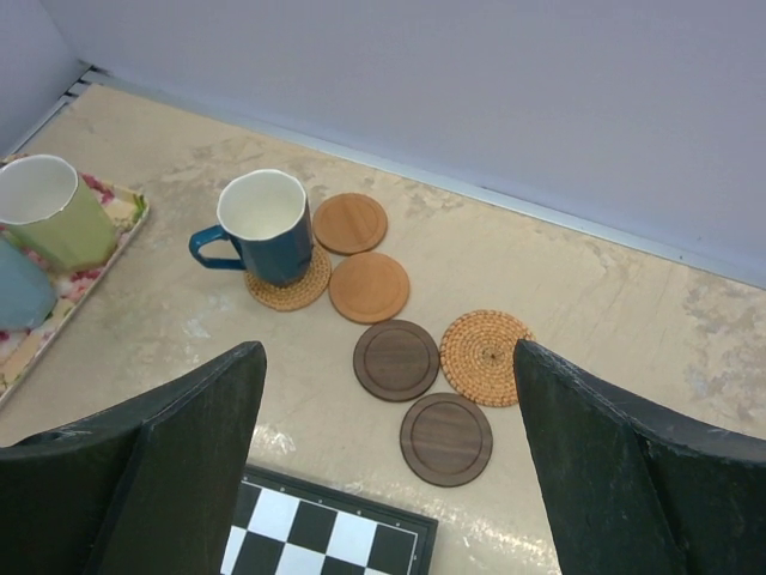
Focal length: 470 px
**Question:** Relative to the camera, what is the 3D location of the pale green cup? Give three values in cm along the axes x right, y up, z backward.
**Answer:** (-32.0, 6.5, -44.8)

